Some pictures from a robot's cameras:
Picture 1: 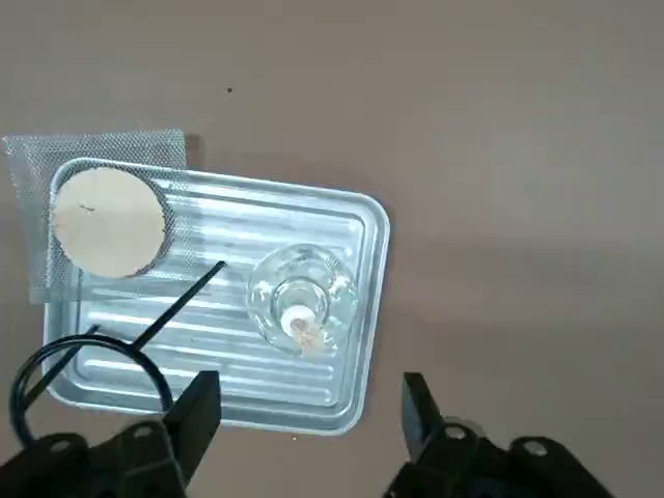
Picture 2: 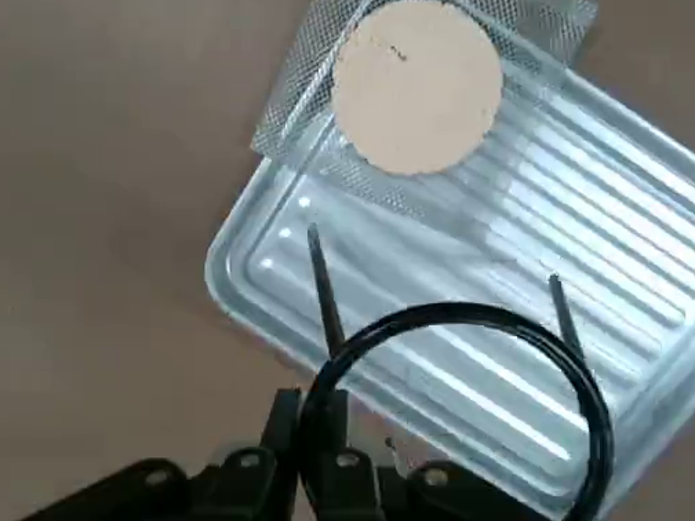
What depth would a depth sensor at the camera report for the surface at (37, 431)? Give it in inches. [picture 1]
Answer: 13.4
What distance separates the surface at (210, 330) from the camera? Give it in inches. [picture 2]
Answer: 12.1
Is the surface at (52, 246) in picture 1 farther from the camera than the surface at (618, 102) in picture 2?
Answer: Yes
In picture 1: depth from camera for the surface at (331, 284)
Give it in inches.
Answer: 12.7
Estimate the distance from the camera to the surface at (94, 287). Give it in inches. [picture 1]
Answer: 12.6
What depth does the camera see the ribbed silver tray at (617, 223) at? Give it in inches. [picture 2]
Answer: 10.9
